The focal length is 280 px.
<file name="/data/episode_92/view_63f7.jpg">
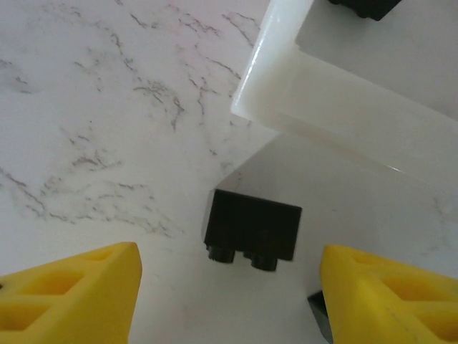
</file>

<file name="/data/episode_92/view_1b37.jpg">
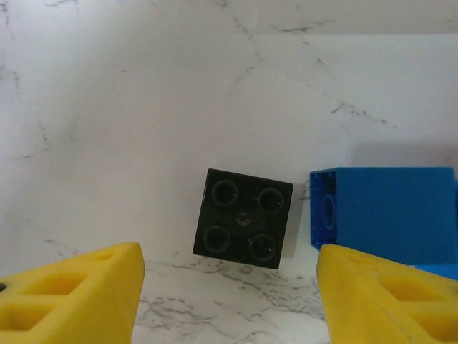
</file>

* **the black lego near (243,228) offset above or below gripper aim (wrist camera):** 0.2in up
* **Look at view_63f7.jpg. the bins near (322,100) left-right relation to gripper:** right
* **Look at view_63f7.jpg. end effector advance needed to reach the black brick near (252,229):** 0.5in
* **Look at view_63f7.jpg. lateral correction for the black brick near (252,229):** 0.3in to the right
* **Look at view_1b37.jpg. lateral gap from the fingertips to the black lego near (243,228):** 0.2in to the right
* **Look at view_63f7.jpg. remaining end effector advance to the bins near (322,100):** 1.0in
